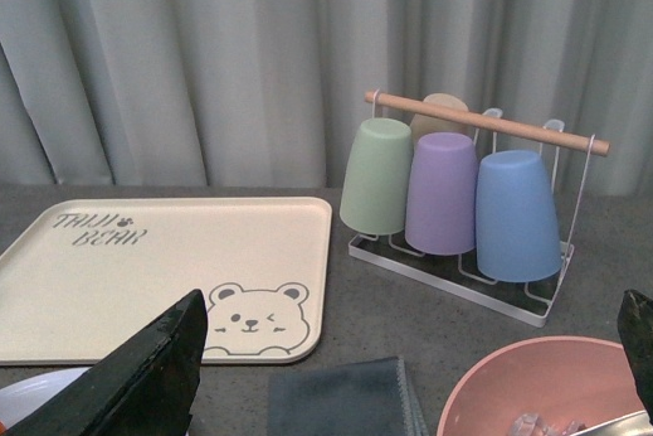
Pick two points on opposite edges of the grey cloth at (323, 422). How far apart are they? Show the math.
Actual span ~ 12.2 cm
Endpoints: (268, 422), (423, 422)
Span in the image = 423 - 268 = 155 px
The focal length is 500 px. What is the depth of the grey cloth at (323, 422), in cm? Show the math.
Depth = focal length * actual span / span in the image = 500 * 12.2 / 155 = 39.4 cm
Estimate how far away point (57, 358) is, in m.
0.456
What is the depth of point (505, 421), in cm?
35.3
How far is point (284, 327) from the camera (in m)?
0.491
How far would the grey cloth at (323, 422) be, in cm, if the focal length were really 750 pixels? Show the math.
Depth = focal length * actual span / span in the image = 750 * 12.2 / 155 = 59.0 cm
